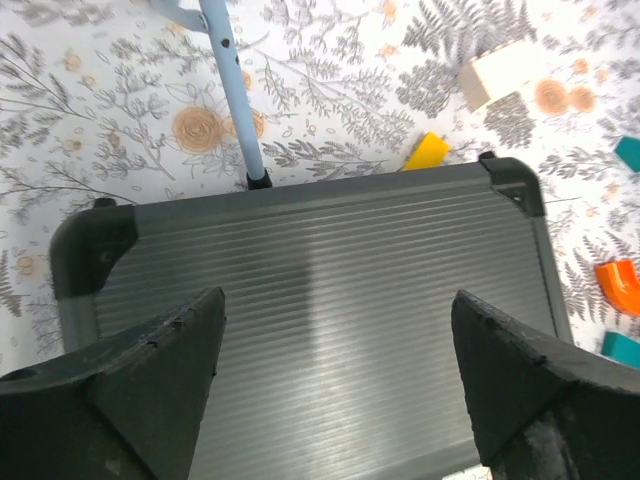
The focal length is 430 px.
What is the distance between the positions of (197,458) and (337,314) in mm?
113

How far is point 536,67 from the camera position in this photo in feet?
1.443

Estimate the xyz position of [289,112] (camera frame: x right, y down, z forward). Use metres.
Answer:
(-0.026, -0.112, 0.379)

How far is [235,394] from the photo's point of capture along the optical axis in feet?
0.818

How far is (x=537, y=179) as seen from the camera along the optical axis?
0.311 metres

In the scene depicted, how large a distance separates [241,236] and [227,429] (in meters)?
0.112

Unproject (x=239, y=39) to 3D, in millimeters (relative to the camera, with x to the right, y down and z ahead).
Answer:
(-69, -174, 377)

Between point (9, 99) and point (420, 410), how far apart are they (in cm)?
37.5

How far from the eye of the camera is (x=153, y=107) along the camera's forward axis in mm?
357

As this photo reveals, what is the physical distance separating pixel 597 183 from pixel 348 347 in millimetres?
351

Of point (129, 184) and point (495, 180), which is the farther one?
point (129, 184)

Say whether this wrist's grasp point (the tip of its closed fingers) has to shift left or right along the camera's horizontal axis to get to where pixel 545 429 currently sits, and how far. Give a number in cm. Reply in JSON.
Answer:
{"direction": "right", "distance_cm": 3.7}

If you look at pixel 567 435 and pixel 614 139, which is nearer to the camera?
pixel 567 435

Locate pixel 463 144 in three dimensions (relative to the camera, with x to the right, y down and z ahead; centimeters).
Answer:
(13.9, -9.3, 41.1)

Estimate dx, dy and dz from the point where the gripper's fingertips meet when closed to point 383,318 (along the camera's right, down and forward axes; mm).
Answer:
(35, 30, 123)

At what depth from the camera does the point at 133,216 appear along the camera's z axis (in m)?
0.255

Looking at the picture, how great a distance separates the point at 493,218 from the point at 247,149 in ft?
0.593

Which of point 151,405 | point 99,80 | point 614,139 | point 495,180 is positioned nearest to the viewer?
point 151,405

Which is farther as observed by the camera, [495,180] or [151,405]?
[495,180]

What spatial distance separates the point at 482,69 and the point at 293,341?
30.2cm

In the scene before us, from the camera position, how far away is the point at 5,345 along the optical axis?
31.6cm

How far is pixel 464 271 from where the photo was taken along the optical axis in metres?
0.287

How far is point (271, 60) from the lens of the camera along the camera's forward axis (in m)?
0.381

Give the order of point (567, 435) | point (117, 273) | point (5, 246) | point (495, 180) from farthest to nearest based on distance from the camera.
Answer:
point (5, 246)
point (495, 180)
point (117, 273)
point (567, 435)

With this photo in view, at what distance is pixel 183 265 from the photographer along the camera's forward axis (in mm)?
253

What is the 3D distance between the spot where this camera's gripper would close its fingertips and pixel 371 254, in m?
0.130

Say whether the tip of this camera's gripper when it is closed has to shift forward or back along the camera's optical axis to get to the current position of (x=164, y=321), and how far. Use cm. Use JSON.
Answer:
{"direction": "back", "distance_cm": 3.9}
